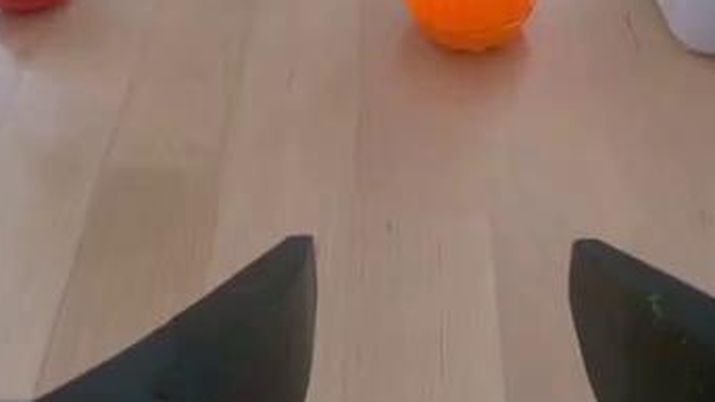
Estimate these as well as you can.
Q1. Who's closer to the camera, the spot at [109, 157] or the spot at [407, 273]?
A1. spot at [407, 273]

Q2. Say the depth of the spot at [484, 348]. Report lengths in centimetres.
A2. 20.7

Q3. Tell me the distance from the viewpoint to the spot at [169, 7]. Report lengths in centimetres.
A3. 30.3

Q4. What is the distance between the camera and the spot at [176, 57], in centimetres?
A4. 28.5

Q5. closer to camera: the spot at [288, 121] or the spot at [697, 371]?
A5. spot at [697, 371]

